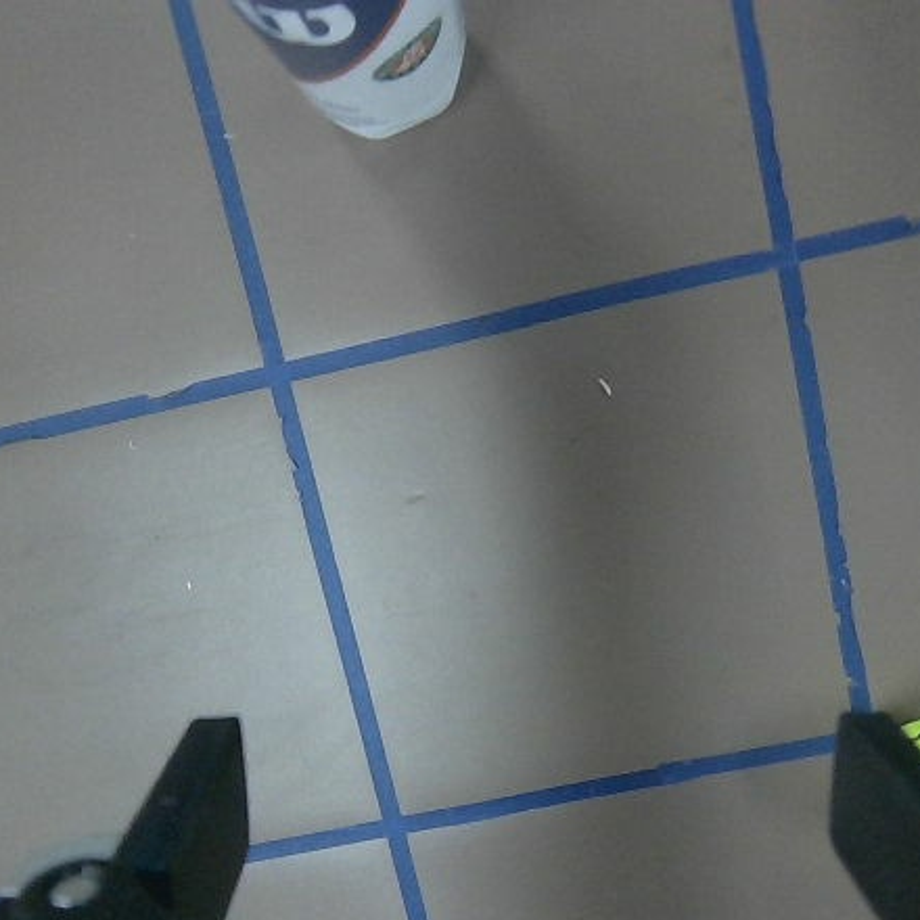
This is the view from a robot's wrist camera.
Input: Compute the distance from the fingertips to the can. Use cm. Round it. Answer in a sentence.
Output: From the fingertips, the distance to the can comes to 26 centimetres.
